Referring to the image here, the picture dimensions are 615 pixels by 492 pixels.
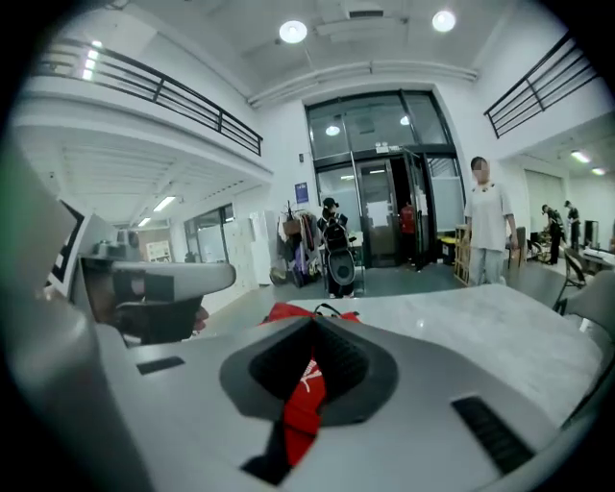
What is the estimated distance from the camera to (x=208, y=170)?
2.417 m

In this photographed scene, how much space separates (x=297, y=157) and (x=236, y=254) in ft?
9.023

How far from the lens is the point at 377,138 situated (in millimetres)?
2760

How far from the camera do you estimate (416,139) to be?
2.483m

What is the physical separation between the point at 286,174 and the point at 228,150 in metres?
1.425

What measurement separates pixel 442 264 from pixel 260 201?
14.662 ft

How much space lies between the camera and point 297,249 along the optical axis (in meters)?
2.815

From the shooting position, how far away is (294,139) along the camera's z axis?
9.820 feet

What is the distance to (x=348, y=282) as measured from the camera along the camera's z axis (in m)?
1.916

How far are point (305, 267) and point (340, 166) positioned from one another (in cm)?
240.7

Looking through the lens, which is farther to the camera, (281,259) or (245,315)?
(281,259)

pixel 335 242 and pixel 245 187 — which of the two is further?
pixel 245 187

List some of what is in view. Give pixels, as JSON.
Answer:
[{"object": "bag", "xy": [303, 394]}]

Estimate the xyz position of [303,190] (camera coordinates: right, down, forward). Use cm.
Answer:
(-19.2, -121.3, 310.1)

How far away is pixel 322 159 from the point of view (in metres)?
3.120

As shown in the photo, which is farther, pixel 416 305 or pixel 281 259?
pixel 281 259

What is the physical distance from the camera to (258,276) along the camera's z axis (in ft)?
10.566

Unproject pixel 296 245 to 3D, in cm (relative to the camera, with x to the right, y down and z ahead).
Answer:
(-30.1, 0.3, 282.2)
